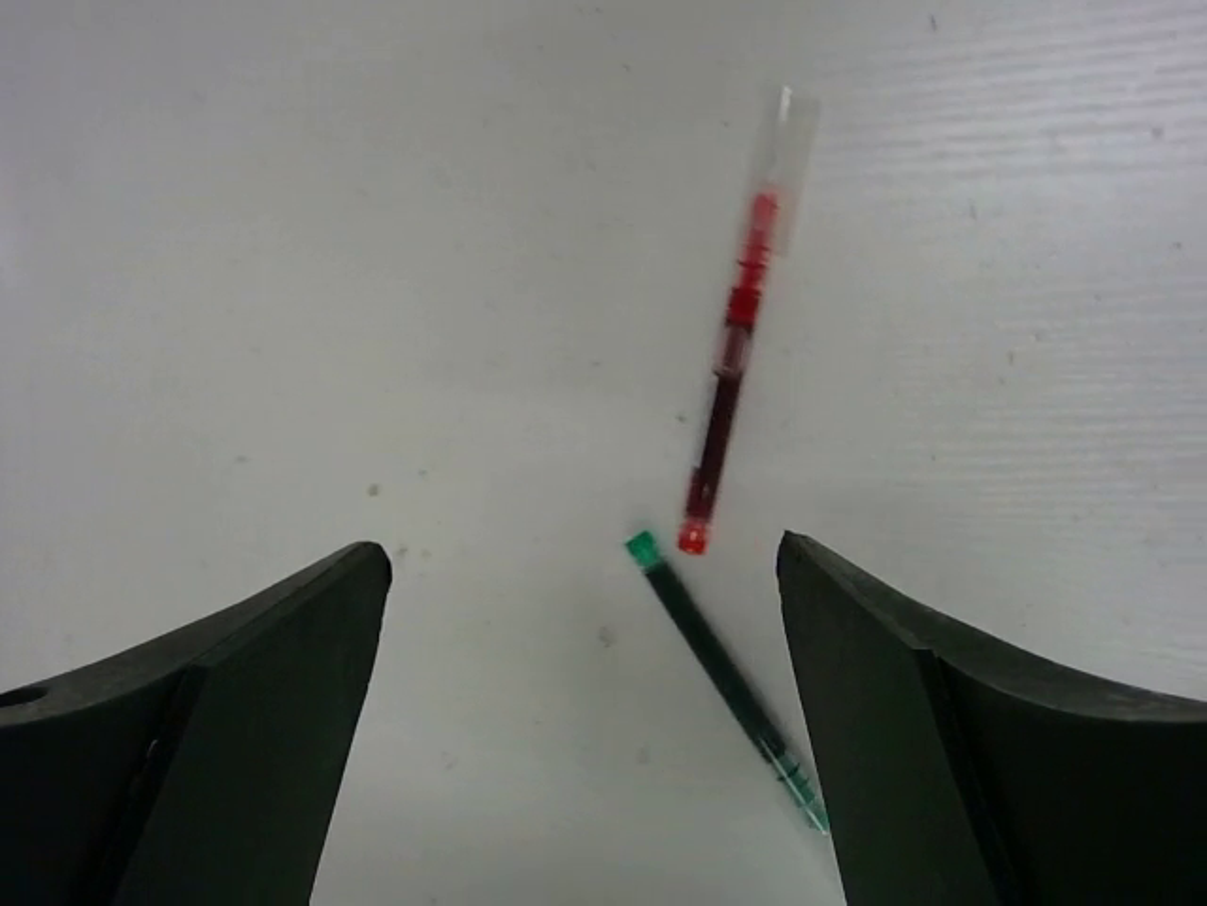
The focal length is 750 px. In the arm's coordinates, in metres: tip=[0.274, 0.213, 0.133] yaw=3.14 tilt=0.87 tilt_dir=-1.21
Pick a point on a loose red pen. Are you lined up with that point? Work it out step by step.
Loose red pen: at (738, 378)
Where the gripper would land if lowered straight down: (715, 492)
Error right in the image ≈ 0.008 m
Error up in the image ≈ 0.036 m
Image right, in the arm's axes = (cos(yaw), sin(yaw)) = (cos(3.14), sin(3.14)) = (-1.000, 0.002)
Image up, in the arm's axes = (-sin(yaw), cos(yaw)) = (-0.002, -1.000)
Move = error right × image right + error up × image up = 0.008 × (-1.000, 0.002) + 0.036 × (-0.002, -1.000) = (-0.008, -0.036) m
New position = tip + move = (0.274, 0.213) + (-0.008, -0.036) = (0.266, 0.177) m
Distance to move = √((-0.008)² + (-0.036)²) = 0.037 m
Lined up (within 0.02 m)? 0.037 ≥ 0.02, so no
